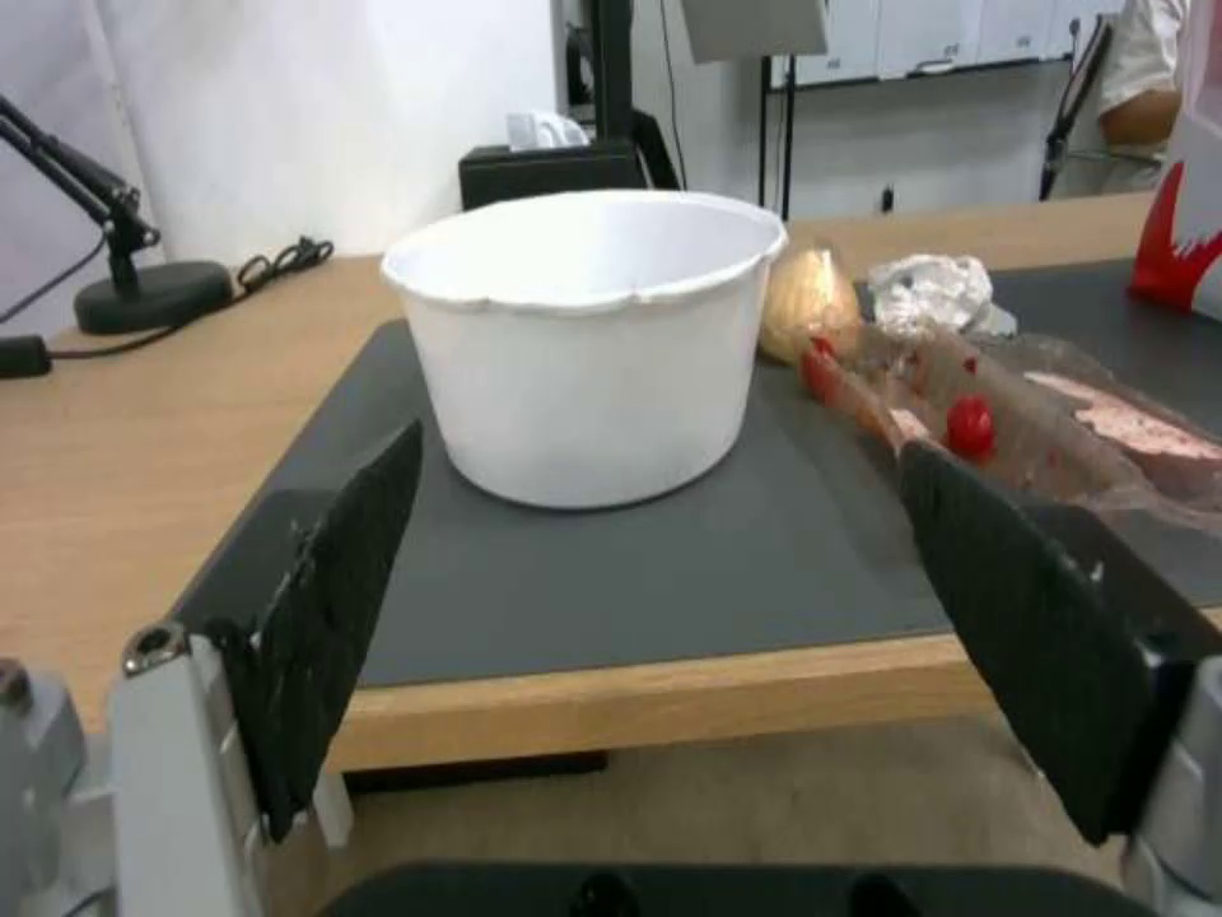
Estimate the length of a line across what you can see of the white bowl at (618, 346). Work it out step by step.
Actual size ≈ 17.5 cm
Endpoints: (421, 362), (755, 336)
Size in pixels = √((755 − 421)² + (362 − 336)²) = 335 px
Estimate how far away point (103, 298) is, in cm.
62.1
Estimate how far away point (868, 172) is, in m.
2.998
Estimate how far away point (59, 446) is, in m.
0.426
